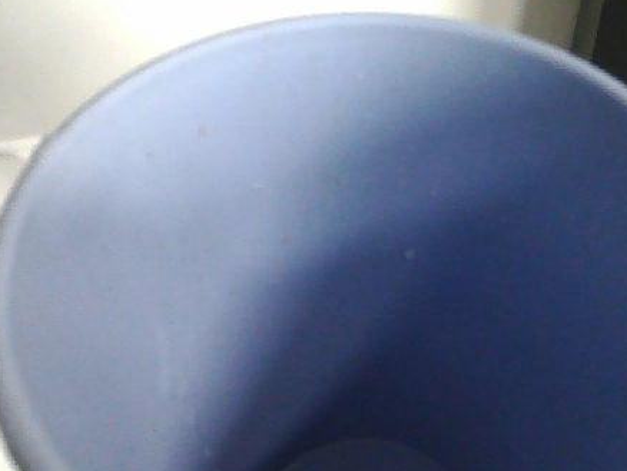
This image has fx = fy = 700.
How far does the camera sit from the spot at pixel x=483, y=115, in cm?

9.7 cm

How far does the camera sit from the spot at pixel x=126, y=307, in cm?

9.6 cm

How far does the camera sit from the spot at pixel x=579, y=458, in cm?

8.6 cm

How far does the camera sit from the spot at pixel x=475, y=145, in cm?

10.0 cm

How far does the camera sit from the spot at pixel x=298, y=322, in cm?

12.6 cm

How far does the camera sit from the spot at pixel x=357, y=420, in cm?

14.4 cm

